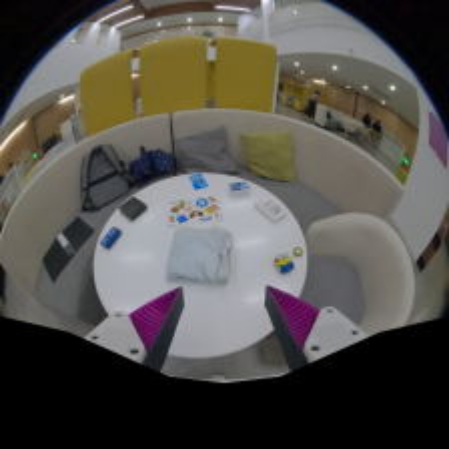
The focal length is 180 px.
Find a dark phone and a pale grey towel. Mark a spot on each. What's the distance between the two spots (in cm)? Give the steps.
Dark phone: pixel (133, 207), depth ≈ 67.9 cm
Pale grey towel: pixel (199, 251), depth ≈ 55.4 cm
Difference in the image plane ≈ 35.0 cm
Depth difference = 67.9 - 55.4 = 12.5 cm
Straight-line distance = √(difference in the image plane² + depth difference²) = √(35.0² + 12.5²) = 37.2 cm
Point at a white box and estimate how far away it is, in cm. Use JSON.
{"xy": [269, 209], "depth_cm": 68.9}
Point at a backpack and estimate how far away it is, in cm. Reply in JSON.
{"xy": [105, 177], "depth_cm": 103.8}
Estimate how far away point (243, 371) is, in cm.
75.1
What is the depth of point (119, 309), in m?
0.416
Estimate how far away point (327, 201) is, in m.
1.187
